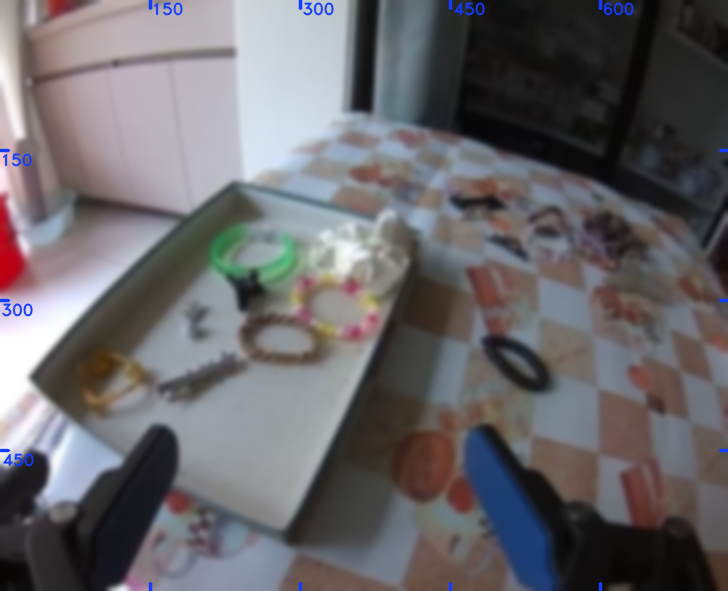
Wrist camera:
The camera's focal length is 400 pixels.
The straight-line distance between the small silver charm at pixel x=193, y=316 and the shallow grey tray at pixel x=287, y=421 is 118 mm.
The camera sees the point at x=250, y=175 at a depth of 950 mm.
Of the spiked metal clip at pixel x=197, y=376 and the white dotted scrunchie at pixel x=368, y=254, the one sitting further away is the white dotted scrunchie.
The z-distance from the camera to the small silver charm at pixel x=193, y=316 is 296 mm.
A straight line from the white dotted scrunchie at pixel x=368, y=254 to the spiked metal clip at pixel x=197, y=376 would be 165 mm long.
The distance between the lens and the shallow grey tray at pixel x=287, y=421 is 249 mm.
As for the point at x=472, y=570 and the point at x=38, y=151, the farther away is the point at x=38, y=151.
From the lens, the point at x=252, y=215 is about 415 mm away.
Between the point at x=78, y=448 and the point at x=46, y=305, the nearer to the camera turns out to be the point at x=78, y=448.
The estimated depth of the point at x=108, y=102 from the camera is 1022 mm.
